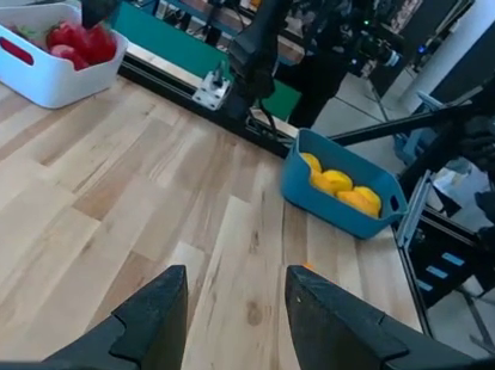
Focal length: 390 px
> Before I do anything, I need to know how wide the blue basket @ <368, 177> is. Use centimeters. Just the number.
20.2
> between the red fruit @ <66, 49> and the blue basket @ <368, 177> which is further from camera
blue basket
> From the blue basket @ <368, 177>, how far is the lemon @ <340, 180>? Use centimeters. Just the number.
9.7
